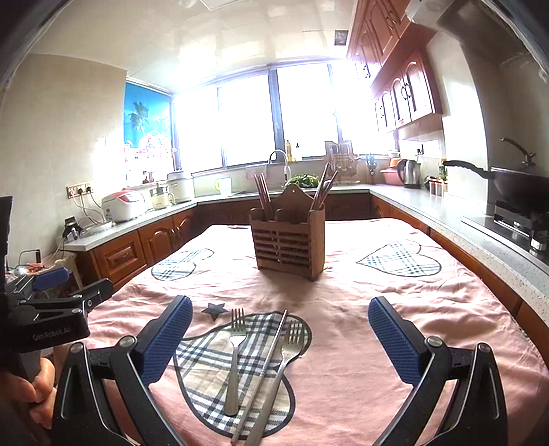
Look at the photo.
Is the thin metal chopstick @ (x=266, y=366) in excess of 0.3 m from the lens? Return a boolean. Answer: False
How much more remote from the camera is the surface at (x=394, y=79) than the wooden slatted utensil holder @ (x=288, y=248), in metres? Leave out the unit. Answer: 0.626
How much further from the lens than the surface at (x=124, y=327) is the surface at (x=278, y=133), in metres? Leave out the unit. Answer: 1.892
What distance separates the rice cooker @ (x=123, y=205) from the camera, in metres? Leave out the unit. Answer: 1.139
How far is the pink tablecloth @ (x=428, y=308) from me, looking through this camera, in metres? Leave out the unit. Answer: 0.243
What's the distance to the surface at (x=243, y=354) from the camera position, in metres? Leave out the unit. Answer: 0.241
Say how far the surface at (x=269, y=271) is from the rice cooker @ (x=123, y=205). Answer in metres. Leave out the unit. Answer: 1.257
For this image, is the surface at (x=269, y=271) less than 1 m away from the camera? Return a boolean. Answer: True
